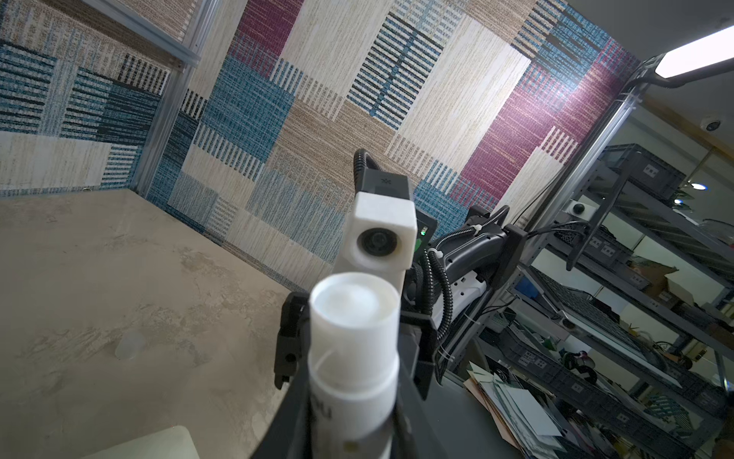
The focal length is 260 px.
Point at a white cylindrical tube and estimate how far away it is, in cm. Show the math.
Position in the image: (355, 300)
Opposite edges: (308, 365), (399, 365)
Span in pixels = 399 - 308 = 91 px
Actual span ≈ 2.4 cm
Depth = focal length * actual span / span in pixels = 260 * 2.4 / 91 = 6.9 cm
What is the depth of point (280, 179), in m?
0.737
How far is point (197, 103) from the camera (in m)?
0.718
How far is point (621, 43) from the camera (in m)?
0.610
